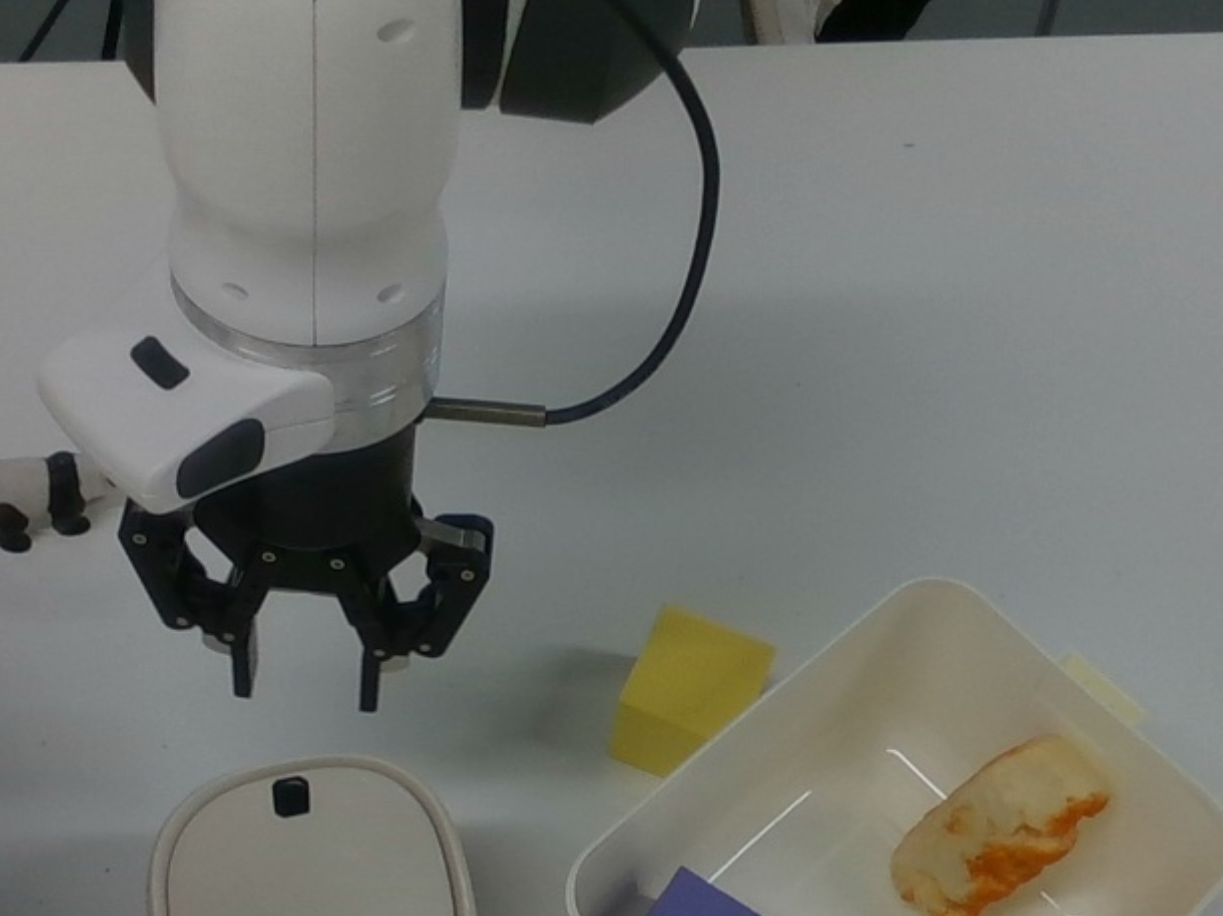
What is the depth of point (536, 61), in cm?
56.0
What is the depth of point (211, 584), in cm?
70.9
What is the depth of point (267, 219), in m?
0.50
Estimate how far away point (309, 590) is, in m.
0.68
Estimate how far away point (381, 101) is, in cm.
47.7
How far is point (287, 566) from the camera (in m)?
0.67
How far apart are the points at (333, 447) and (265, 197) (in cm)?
10.0
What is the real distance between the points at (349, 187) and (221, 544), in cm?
20.1
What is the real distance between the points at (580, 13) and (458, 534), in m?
0.20
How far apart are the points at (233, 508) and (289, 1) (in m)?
0.20
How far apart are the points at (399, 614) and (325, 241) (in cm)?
22.4
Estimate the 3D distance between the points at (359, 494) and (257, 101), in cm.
16.2
